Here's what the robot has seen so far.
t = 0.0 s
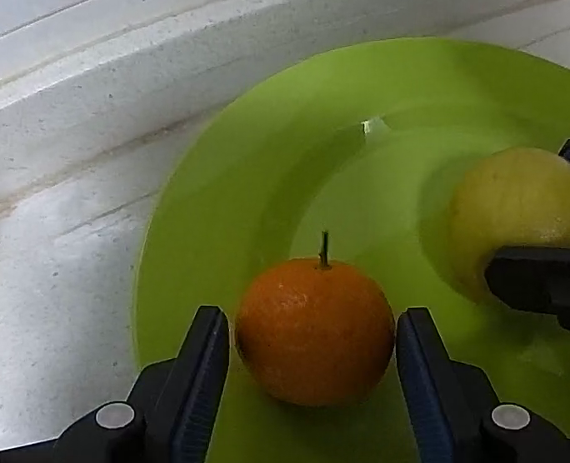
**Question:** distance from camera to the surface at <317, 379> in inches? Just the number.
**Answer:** 4.4

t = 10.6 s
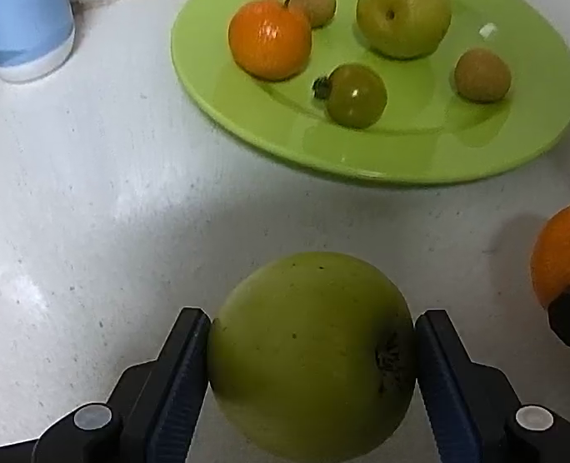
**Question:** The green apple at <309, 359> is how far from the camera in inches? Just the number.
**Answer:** 3.8

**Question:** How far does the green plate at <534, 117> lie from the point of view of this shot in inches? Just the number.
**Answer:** 8.6

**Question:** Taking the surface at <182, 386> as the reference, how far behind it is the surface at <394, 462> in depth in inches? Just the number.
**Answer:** 2.0

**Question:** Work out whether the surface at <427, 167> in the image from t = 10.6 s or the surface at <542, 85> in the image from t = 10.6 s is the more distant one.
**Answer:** surface at <542, 85> in the image from t = 10.6 s

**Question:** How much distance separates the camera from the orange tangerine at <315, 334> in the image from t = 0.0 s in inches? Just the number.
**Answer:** 4.4

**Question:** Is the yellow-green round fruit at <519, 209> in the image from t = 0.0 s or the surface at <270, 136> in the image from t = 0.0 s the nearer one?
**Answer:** yellow-green round fruit at <519, 209> in the image from t = 0.0 s

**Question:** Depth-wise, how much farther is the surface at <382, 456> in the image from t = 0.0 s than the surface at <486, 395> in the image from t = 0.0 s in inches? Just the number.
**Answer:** 1.7

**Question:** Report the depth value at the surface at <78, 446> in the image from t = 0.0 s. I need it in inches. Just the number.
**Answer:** 2.8

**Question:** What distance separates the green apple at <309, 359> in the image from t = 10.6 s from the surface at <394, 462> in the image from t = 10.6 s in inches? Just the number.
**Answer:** 2.9

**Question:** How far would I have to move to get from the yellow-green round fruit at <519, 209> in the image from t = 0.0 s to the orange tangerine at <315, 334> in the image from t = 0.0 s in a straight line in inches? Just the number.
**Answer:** 2.4

